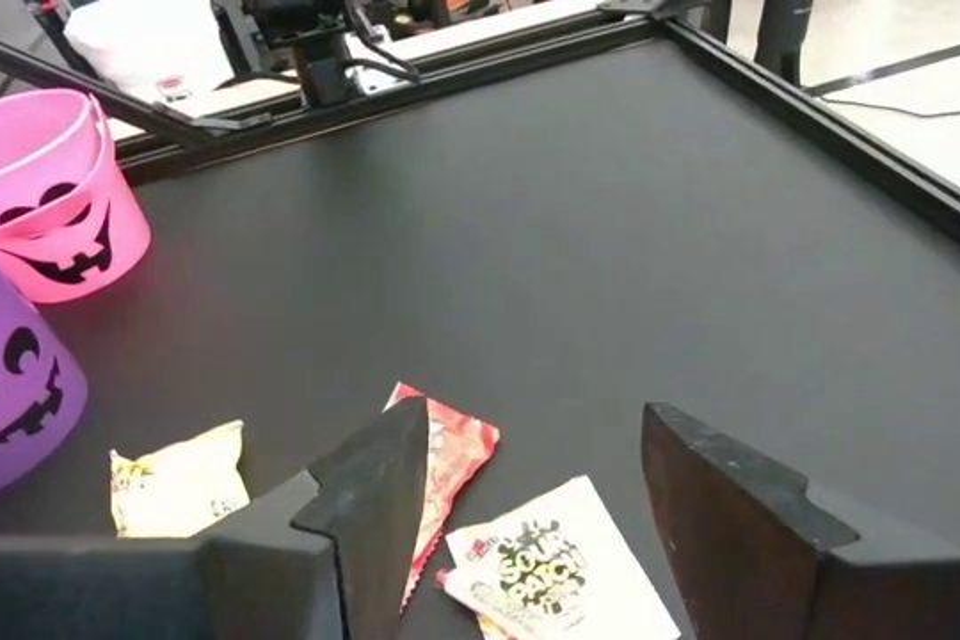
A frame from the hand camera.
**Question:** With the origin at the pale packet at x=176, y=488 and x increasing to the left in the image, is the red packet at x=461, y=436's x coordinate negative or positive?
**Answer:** negative

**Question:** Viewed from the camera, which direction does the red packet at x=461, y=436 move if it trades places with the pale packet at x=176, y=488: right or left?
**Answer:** left

